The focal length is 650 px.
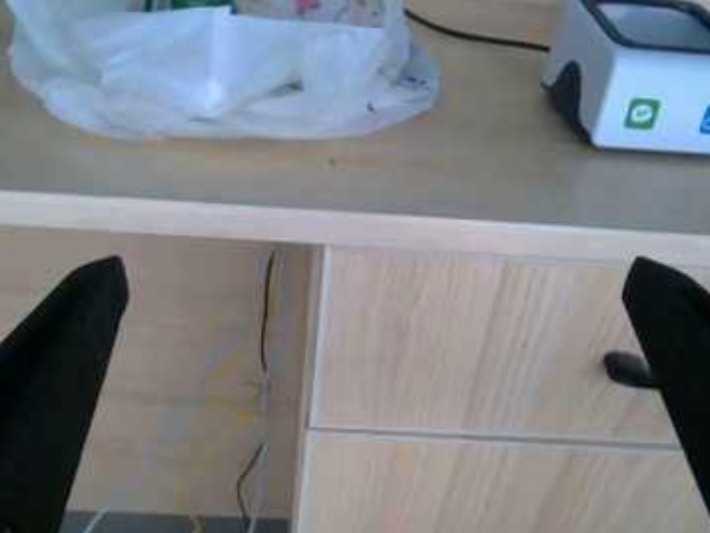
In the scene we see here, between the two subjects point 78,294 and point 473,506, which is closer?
point 78,294

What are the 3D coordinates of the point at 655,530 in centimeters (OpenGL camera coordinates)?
(21.0, -18.6, -45.2)

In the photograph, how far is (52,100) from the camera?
1.133 ft

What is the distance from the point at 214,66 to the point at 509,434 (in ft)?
0.886

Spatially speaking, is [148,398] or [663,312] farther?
[148,398]

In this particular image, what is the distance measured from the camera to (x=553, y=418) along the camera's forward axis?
15.22 inches

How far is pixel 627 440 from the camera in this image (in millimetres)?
401

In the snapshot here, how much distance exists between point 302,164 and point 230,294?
55.6 centimetres

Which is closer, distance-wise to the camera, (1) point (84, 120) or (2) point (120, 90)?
(2) point (120, 90)

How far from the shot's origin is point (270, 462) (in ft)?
3.454

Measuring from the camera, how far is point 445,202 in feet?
1.038

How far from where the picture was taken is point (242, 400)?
97.9 cm

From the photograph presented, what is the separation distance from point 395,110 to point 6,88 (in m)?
0.237

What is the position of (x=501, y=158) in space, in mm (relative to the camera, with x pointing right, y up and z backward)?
(80, 59, -367)

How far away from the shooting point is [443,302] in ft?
1.089

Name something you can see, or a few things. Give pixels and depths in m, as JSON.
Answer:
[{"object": "scanner", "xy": [659, 74], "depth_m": 0.367}]

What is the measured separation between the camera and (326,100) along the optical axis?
30.6 cm

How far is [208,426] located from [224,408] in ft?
0.170
